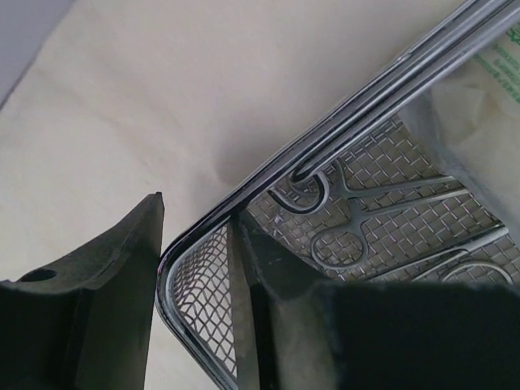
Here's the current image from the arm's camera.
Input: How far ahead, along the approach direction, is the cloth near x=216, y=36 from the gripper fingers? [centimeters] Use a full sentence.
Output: Counting only the direction the gripper points, the cloth near x=216, y=36 is ahead of the jaw tips by 8.0 cm.
